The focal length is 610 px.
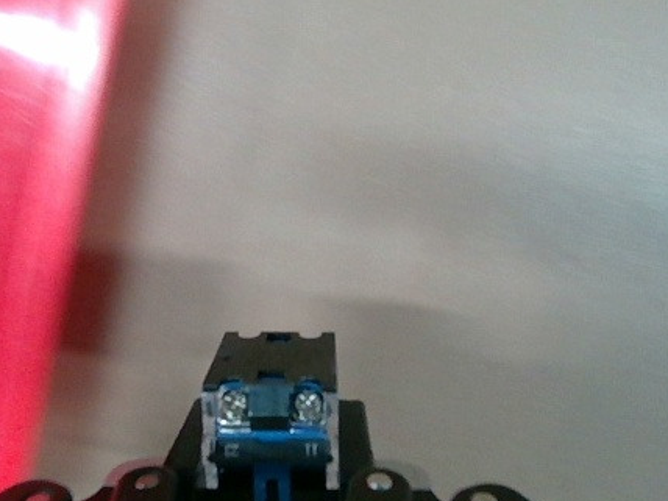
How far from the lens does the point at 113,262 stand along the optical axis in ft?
0.712

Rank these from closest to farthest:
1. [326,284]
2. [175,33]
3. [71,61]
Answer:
[71,61]
[175,33]
[326,284]

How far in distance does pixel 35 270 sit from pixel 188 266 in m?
0.051

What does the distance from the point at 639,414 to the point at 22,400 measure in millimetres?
223

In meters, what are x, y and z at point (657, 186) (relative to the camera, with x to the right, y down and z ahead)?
(0.114, -0.023, 0.215)

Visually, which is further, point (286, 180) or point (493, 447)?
point (493, 447)

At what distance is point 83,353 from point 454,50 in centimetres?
17.3

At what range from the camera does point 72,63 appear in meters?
0.179

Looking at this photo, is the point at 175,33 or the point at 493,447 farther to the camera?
the point at 493,447

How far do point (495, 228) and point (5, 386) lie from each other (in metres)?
0.177

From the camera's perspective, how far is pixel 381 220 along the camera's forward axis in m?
0.216

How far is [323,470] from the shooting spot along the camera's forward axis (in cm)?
12.4

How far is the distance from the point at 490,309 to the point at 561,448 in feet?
0.208

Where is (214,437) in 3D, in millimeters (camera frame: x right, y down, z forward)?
(-25, 38, 124)

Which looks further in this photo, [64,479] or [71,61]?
[64,479]

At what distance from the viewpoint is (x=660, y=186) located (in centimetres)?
21.5

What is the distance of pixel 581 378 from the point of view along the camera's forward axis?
0.231 metres

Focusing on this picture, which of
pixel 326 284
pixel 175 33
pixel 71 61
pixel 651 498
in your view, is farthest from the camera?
pixel 651 498

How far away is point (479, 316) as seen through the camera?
0.224 metres

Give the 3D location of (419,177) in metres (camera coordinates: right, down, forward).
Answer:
(0.030, -0.026, 0.213)

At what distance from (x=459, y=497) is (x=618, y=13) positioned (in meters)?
0.170

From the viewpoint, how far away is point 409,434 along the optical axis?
0.234 meters

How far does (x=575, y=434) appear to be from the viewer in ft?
0.772
